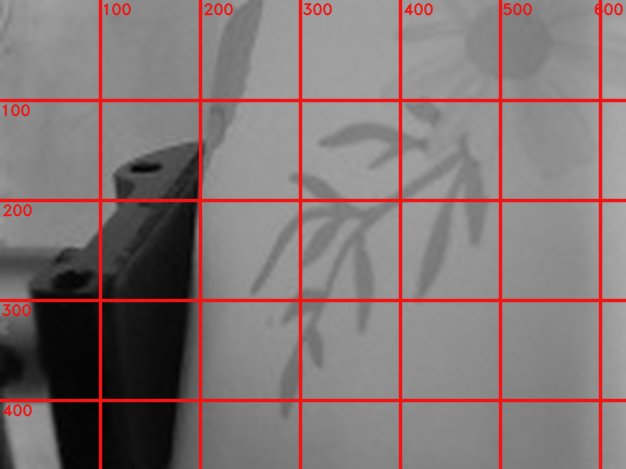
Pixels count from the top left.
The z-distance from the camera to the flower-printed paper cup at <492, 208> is 6.5 cm.
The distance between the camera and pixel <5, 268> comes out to 8.4 cm.
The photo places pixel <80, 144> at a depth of 23.1 cm.
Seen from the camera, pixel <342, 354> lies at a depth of 6.8 cm.
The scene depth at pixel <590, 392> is 6.2 cm.
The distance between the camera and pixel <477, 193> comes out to 6.6 cm.
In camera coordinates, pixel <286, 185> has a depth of 7.3 cm.
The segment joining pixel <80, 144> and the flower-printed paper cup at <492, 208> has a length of 18.5 cm.
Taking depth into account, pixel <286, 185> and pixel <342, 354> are 1.6 cm apart.
